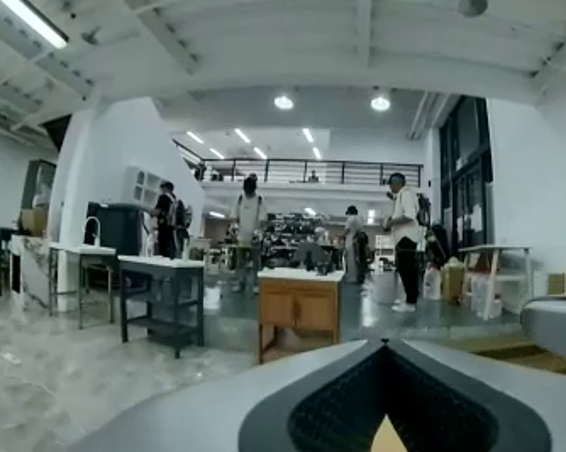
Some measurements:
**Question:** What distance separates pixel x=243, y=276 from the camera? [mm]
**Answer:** 3878 mm

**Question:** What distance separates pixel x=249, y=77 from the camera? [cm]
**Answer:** 255 cm

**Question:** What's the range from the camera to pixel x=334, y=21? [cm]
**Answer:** 185 cm

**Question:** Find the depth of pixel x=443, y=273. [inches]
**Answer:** 118 in

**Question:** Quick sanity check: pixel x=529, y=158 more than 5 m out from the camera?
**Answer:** No

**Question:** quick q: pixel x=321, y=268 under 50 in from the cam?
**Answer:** No

